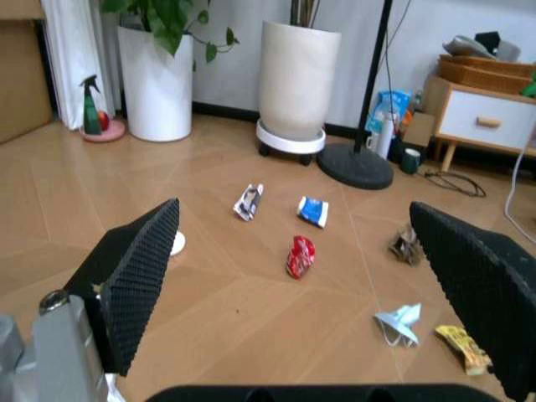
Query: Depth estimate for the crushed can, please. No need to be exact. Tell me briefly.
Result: Approximately 33 in.
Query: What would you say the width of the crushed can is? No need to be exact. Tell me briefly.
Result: roughly 3 in
